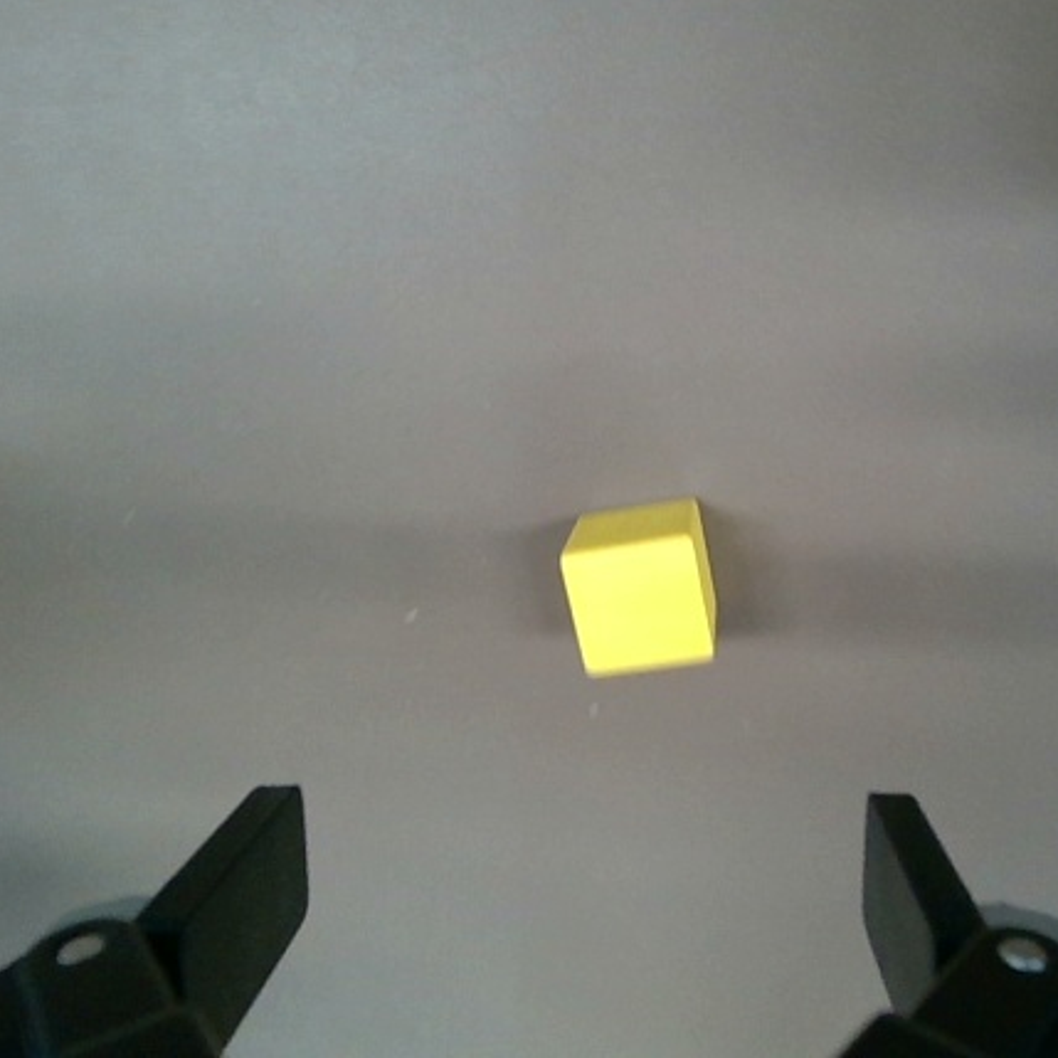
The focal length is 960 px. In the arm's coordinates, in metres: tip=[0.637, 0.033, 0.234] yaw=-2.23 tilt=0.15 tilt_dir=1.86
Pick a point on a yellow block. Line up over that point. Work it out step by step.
Yellow block: at (644, 590)
Spot straight below the gripper: (675, 481)
Offset right in the picture ≈ -0.008 m
Offset up in the picture ≈ -0.030 m
Picture right, in the arm's axes = (cos(yaw), sin(yaw)) = (cos(-2.23), sin(-2.23)) = (-0.612, -0.790)
Picture up, in the arm's axes = (-sin(yaw), cos(yaw)) = (0.790, -0.612)
Move = offset right × picture right + offset up × picture up = -0.008 × (-0.612, -0.790) + (-0.030) × (0.790, -0.612) = (-0.019, 0.025) m
Target = tip + move = (0.637, 0.033) + (-0.019, 0.025) = (0.618, 0.058) m
Length of the move = √((-0.019)² + 0.025²) = 0.031 m
Already lined up (within 0.02 m)? 0.031 ≥ 0.02, so no
